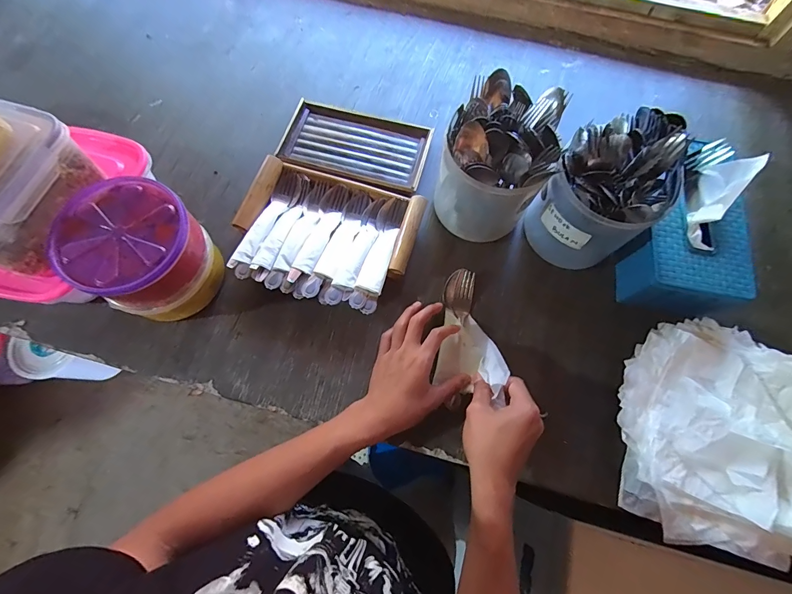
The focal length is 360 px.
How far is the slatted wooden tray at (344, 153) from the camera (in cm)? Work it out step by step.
Endpoints: (288, 125), (424, 164)
Actual size ≈ 22.8 cm
Apparent size = sqrt((424 - 288)^2 + (164 - 125)^2) = 141 px
Distance = focal length * actual size / apparent size = 360 * 22.8 / 141 = 58.2 cm
